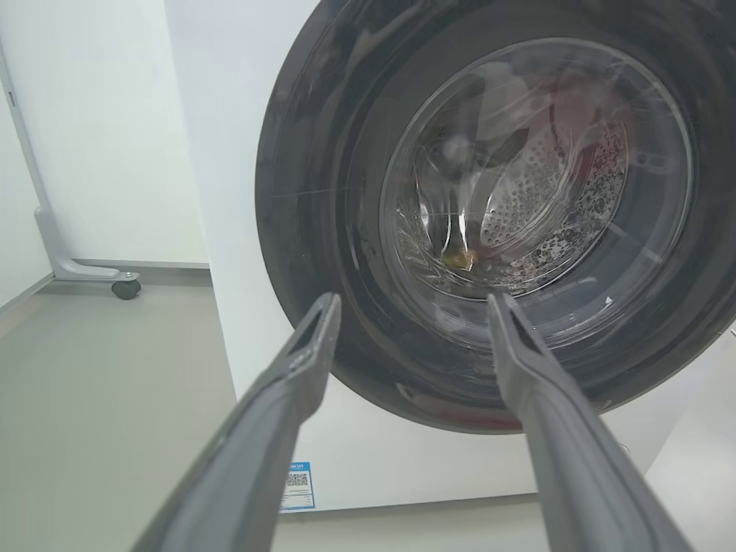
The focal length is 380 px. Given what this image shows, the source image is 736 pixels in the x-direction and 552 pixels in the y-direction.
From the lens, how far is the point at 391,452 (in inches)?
19.54

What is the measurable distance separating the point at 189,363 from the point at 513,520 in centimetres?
71.8

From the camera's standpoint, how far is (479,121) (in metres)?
0.323

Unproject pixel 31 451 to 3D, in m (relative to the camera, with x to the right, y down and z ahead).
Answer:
(-0.561, 0.293, 0.651)

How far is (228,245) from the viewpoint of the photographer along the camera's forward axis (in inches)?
14.28

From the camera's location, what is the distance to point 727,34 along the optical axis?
246 millimetres

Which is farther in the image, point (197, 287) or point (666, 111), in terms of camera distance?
point (197, 287)

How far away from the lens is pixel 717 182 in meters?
0.310

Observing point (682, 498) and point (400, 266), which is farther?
point (682, 498)

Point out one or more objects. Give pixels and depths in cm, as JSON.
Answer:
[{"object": "washing machine", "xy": [410, 306], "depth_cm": 38.8}]

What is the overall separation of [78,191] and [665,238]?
1.165m

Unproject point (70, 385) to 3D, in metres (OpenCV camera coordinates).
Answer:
(-0.590, 0.218, 0.787)

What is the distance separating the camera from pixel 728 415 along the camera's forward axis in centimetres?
77.5

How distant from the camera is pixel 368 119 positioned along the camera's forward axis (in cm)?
29.6

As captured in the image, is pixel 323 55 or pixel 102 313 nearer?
pixel 323 55

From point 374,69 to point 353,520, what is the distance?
0.602 m

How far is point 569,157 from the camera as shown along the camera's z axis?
1.142 feet

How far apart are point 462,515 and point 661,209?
52.9 cm
